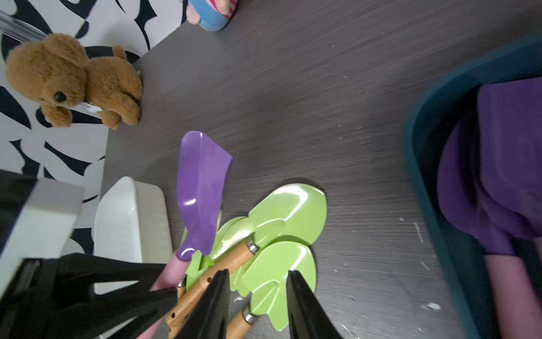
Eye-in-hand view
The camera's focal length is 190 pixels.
(1) how far from the green blades at 281,276 are the gripper tips right now
In m, please. Round it. Reply in plain English.
Solution: About 0.15 m straight-line.
